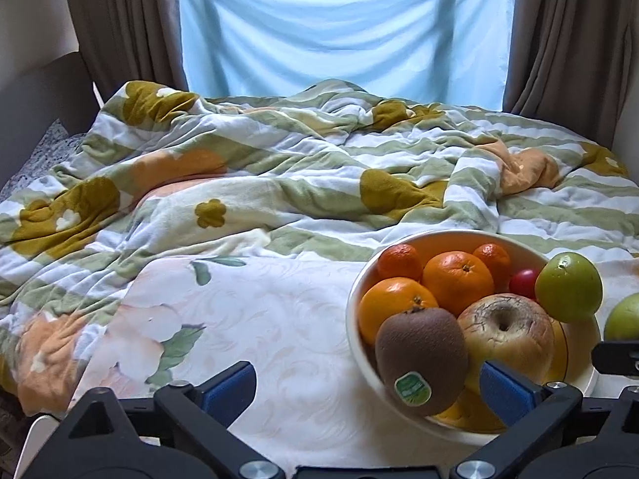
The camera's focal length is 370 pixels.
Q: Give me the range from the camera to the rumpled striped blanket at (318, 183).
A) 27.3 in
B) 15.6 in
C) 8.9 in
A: A) 27.3 in
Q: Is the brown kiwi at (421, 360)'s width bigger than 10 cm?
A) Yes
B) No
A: B) No
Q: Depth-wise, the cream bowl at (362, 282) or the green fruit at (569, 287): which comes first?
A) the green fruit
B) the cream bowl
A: A) the green fruit
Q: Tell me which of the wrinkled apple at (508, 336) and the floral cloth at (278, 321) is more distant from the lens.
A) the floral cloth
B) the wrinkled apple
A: A) the floral cloth
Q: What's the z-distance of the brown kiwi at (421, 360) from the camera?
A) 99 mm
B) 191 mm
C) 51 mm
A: B) 191 mm
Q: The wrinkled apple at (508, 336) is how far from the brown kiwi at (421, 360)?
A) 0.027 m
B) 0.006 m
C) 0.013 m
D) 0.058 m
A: D) 0.058 m
